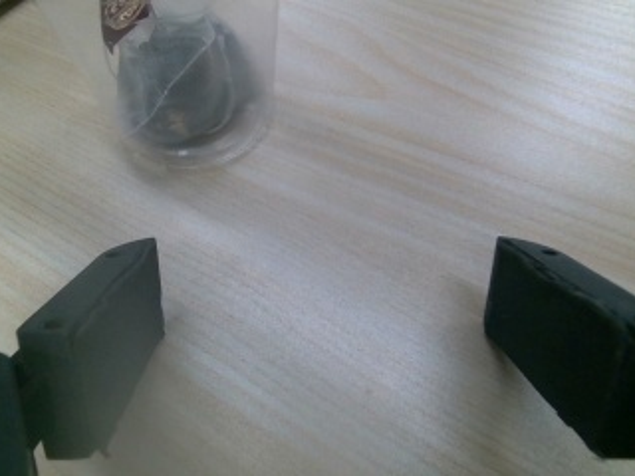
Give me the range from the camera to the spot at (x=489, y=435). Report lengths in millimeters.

Around 96 millimeters.

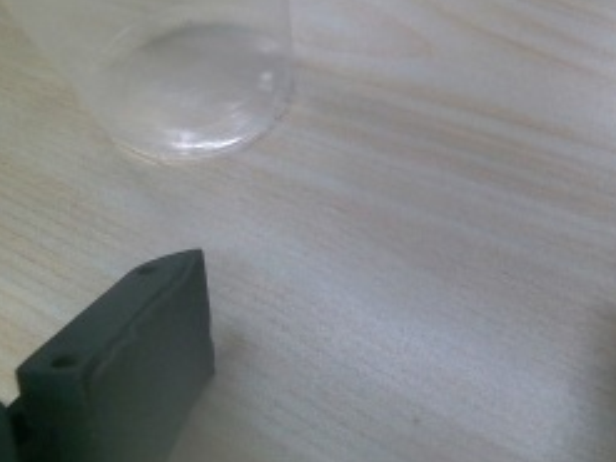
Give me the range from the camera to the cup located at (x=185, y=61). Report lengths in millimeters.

Around 113 millimeters.

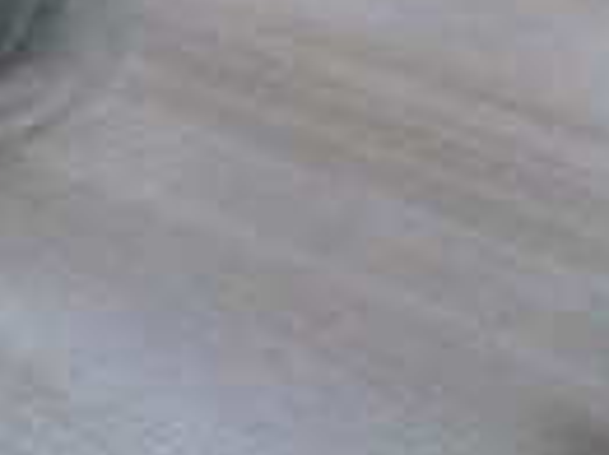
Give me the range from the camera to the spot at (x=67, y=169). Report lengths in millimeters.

Around 124 millimeters.

